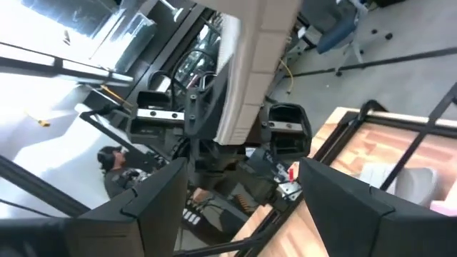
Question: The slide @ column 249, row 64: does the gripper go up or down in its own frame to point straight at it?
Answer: up

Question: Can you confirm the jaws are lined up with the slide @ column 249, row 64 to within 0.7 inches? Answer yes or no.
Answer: No.

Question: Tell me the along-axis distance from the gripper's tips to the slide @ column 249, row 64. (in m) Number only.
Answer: 0.046

